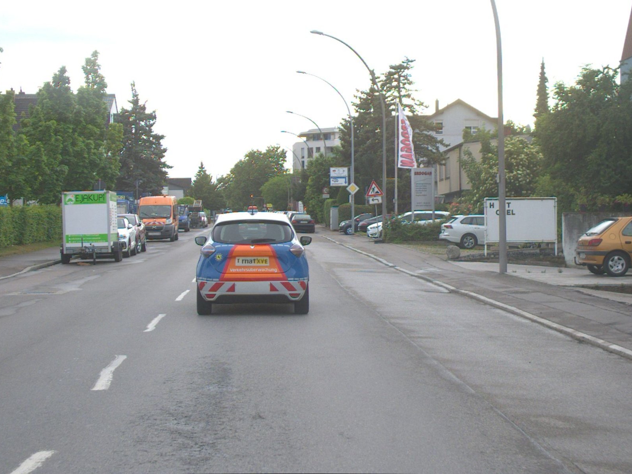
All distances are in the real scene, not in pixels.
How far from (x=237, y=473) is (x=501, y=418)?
3045 mm

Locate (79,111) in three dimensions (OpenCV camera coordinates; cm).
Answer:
(-1175, -618, 6700)

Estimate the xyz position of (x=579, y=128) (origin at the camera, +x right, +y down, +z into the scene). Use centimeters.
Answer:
(876, -358, 4514)

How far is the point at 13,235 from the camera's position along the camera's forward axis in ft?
163

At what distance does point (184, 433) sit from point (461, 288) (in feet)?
63.6

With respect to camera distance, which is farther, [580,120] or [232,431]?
[580,120]

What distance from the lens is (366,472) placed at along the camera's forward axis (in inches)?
316

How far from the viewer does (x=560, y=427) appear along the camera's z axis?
9861mm

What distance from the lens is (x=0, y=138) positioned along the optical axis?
152 feet

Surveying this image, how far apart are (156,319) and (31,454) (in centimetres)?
1097

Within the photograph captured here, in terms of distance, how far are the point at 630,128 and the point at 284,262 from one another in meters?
27.3

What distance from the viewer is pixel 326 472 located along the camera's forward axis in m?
7.99

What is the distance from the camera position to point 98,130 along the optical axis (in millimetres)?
75726

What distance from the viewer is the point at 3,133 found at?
46501 millimetres

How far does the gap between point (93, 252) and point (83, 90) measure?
35.7 meters

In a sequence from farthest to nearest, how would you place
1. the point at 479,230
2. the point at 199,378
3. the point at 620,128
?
the point at 479,230 > the point at 620,128 > the point at 199,378

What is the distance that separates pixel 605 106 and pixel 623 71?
70.5 inches

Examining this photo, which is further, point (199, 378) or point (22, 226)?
point (22, 226)

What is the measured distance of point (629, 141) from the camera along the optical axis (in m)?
45.2

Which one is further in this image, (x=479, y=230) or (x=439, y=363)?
(x=479, y=230)

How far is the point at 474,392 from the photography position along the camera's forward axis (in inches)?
461

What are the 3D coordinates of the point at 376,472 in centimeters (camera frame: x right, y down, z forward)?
(36, 139, 803)

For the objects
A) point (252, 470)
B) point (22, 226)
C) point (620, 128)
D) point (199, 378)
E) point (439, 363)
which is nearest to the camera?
point (252, 470)
